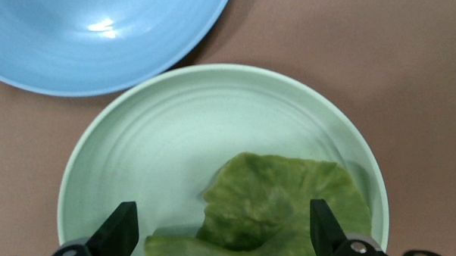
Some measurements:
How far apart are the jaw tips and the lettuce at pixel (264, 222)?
4.2 centimeters

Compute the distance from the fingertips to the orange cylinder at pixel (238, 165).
not found

